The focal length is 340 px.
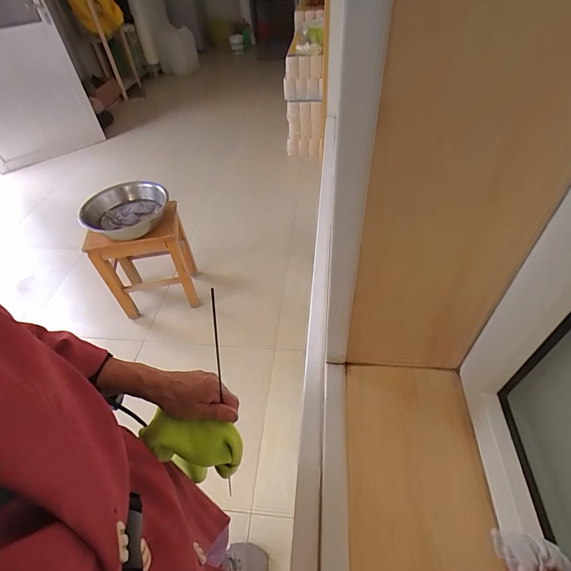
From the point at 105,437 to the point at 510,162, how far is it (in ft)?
1.278

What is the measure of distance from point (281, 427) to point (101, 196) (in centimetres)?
114.4

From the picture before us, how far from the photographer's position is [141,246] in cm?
134.0

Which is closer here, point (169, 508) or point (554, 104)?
point (554, 104)

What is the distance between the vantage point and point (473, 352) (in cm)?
47.0

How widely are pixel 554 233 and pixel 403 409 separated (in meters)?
0.299

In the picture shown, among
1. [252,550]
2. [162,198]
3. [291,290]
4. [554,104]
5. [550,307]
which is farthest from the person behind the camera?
[291,290]

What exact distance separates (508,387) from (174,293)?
149.8 centimetres

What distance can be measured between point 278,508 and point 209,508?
69.2 cm

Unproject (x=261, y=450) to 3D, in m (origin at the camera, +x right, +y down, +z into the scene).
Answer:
(-0.089, 0.601, 1.240)

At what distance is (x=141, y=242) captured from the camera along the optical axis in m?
1.320

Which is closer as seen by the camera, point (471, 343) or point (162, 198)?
point (471, 343)

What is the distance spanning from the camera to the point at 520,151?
0.938ft

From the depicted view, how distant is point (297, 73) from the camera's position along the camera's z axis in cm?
228.7

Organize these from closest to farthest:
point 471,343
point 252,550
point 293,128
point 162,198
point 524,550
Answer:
1. point 524,550
2. point 471,343
3. point 252,550
4. point 162,198
5. point 293,128

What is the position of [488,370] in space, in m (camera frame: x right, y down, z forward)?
(0.279, 0.117, 0.467)

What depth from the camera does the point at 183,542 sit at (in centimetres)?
32.5

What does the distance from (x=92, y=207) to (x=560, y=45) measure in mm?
1424

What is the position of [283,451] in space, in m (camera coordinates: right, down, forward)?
(-0.006, 0.597, 1.226)

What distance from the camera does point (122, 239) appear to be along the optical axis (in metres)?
1.316

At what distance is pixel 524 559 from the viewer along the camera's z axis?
0.947 feet

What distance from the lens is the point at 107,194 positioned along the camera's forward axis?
1372 mm

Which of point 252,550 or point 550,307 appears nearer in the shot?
point 550,307
